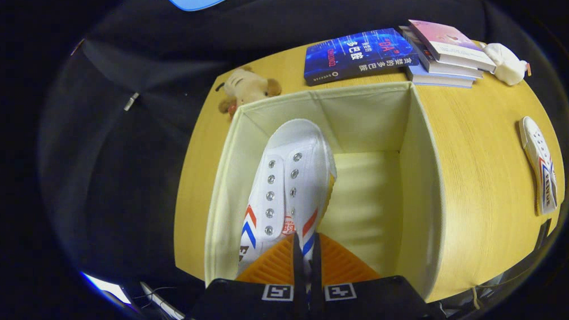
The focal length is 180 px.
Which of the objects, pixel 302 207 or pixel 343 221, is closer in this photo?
pixel 302 207

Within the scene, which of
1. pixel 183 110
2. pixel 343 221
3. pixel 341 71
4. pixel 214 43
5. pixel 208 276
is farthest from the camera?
pixel 183 110

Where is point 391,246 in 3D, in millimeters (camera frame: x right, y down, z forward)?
(150, 145, 207)

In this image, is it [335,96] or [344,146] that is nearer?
[335,96]

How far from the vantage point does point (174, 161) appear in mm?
810

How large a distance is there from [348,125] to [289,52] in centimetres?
47.8

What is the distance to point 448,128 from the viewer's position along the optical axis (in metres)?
0.229

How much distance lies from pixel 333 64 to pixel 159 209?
901 millimetres

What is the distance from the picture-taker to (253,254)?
0.433 ft

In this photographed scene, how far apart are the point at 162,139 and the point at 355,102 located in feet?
2.990

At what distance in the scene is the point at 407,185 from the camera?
0.657ft

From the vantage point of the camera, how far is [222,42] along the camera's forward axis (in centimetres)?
54.0

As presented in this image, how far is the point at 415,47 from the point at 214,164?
0.591 m

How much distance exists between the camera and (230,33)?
50.3 cm

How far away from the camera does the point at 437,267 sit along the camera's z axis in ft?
0.217

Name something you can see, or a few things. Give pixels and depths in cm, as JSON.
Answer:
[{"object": "storage box", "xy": [422, 188], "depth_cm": 13.4}, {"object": "blue book", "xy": [359, 55], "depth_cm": 31.3}]

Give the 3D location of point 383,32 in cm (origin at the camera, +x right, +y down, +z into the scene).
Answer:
(23.3, -37.9, 30.9)

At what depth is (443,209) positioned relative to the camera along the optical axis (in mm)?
84
